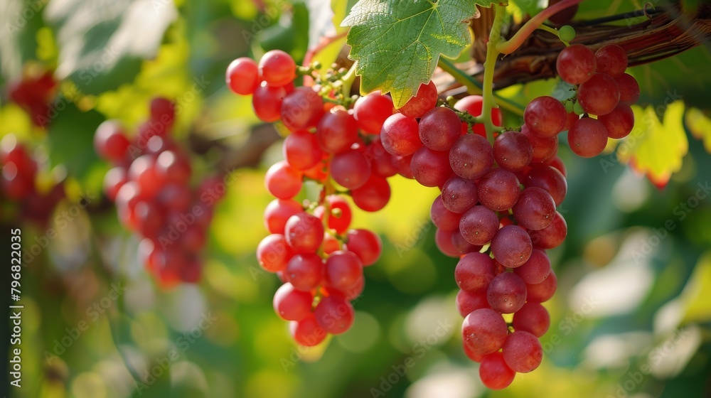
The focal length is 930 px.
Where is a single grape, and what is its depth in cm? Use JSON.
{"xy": [483, 331], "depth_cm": 35.1}
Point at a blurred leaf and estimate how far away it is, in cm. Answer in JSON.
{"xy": [656, 143], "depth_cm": 53.8}
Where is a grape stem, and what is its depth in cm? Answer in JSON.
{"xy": [490, 71], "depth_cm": 37.0}
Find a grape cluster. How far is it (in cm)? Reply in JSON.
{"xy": [490, 223], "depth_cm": 35.1}
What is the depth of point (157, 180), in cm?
67.5
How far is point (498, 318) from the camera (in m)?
0.35
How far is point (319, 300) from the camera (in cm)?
42.8
